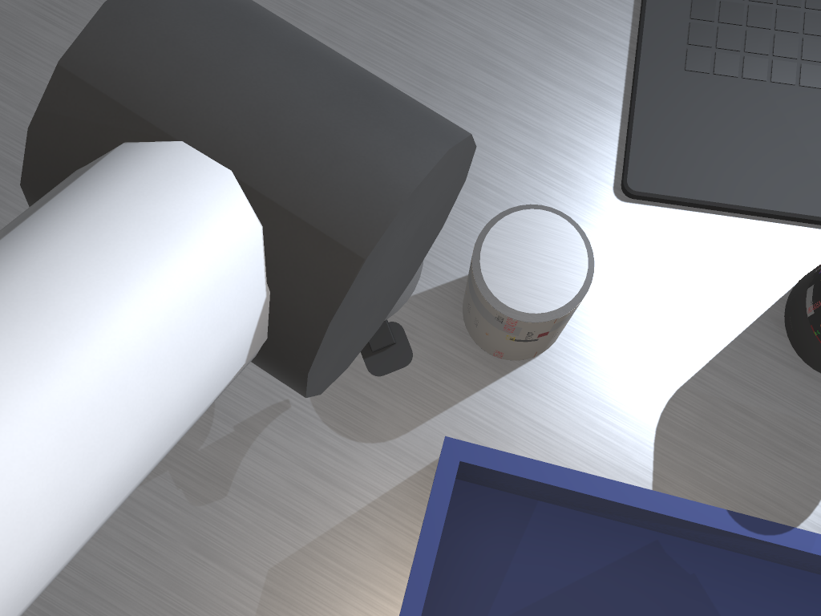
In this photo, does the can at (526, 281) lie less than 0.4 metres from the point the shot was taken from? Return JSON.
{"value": false}
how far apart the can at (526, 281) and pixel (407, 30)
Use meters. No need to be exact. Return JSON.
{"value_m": 0.25}
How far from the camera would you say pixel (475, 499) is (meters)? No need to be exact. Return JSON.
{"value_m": 0.67}
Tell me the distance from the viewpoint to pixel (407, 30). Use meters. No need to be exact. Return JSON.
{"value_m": 0.75}
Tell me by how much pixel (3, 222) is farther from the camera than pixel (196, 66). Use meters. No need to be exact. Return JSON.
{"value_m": 0.39}
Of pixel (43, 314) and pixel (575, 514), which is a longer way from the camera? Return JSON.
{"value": "pixel (575, 514)"}
